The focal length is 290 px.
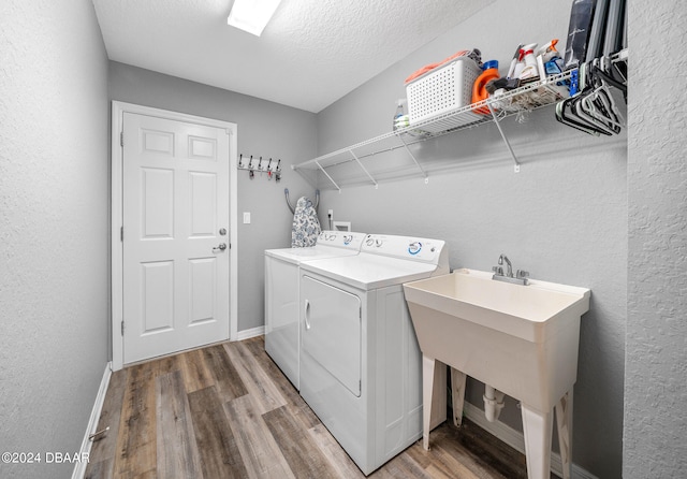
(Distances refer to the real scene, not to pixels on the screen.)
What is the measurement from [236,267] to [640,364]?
9.06ft

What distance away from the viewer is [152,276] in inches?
96.7

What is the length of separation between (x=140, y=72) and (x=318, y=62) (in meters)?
1.48

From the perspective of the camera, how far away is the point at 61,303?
1.11 metres

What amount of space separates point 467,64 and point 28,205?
187 cm

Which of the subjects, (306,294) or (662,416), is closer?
(662,416)

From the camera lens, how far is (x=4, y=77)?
27.7 inches

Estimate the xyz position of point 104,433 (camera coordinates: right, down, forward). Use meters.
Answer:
(-1.34, 1.09, 1.61)

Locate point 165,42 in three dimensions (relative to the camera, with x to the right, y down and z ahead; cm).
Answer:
(-126, -140, 203)

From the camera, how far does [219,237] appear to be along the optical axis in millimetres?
2740

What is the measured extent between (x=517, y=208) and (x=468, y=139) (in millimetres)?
533

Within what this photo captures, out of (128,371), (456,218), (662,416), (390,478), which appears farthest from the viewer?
(128,371)

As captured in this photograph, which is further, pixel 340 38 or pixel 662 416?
pixel 340 38

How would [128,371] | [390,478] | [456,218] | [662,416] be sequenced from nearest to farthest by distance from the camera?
[662,416] < [390,478] < [456,218] < [128,371]

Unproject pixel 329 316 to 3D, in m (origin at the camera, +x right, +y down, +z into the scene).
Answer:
(-0.08, 0.43, 1.62)

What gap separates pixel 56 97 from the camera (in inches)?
42.2

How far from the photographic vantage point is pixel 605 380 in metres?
1.28

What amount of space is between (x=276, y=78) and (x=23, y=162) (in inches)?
83.7

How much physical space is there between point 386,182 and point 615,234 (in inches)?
57.7

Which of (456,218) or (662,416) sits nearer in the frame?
(662,416)

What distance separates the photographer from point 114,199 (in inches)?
89.6

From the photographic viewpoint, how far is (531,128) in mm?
1466

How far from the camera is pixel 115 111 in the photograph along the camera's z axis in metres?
2.26
